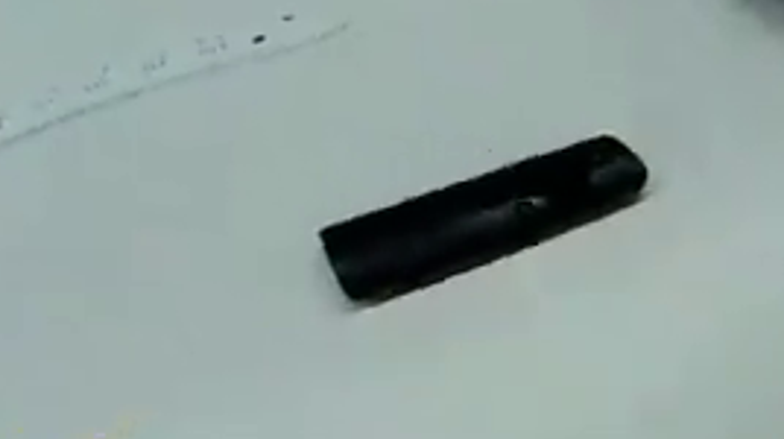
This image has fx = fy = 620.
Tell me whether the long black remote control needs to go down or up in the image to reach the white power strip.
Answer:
up
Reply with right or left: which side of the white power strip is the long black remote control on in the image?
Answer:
right
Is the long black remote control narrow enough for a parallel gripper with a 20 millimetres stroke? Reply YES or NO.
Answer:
NO
